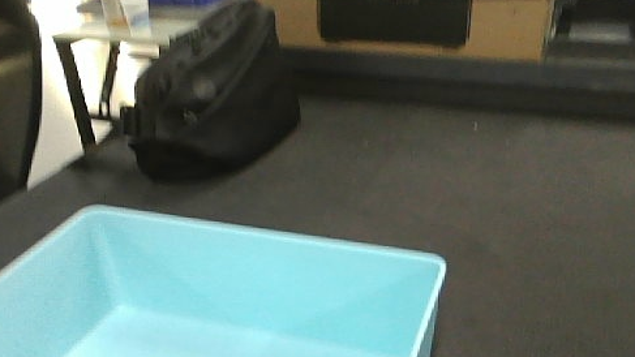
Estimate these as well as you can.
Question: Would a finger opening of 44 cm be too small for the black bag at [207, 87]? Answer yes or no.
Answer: No

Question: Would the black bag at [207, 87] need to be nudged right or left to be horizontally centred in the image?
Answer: right

